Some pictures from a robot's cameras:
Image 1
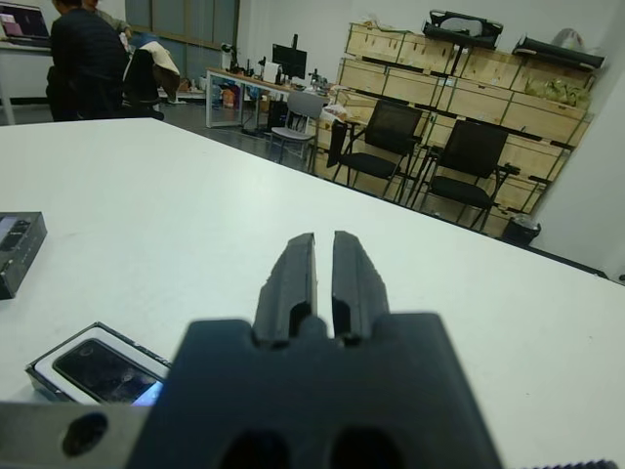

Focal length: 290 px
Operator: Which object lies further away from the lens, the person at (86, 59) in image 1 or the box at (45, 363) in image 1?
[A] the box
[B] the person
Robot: B
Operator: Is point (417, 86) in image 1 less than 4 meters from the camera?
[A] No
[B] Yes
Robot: B
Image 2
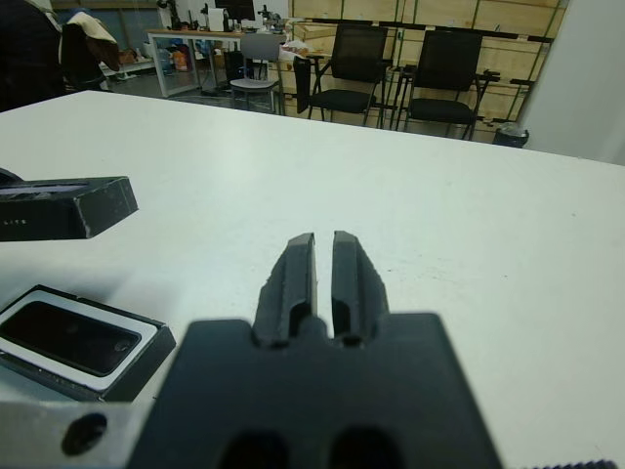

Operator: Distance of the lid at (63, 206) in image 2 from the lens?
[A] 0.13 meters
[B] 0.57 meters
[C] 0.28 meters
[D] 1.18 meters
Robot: A
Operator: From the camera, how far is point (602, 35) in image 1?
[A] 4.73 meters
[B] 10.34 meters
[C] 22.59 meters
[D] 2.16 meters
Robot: D
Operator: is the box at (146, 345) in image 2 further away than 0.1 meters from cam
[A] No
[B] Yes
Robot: B
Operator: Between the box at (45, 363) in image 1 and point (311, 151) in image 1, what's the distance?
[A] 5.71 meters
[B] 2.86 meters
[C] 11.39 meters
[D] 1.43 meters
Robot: B
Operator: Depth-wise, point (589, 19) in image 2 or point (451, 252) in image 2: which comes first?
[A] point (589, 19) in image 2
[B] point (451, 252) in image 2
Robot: B
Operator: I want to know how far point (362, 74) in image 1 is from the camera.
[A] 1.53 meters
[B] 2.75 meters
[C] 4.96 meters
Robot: B
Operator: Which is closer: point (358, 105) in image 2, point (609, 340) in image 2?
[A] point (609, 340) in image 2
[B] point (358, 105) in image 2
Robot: A
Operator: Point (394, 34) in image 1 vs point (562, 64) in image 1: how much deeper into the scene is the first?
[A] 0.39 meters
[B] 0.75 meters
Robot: A
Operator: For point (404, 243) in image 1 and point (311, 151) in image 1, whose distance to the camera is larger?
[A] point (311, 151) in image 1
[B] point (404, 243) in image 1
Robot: A
